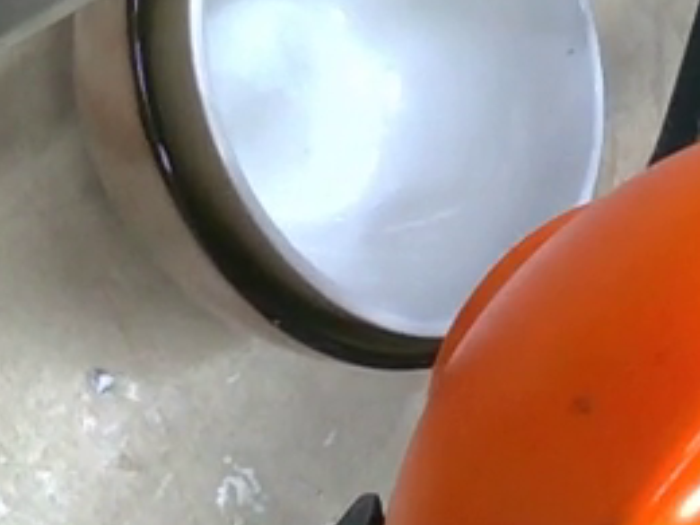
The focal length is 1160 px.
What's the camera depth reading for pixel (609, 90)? Looks like 40.3 centimetres.
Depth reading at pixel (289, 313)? Estimated at 23.0 centimetres.
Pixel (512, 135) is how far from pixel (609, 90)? About 12.2 centimetres, straight-line.
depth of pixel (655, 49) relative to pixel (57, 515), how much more Roughly 15.6 centimetres.
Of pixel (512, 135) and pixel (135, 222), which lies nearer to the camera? Pixel (135, 222) sits closer.
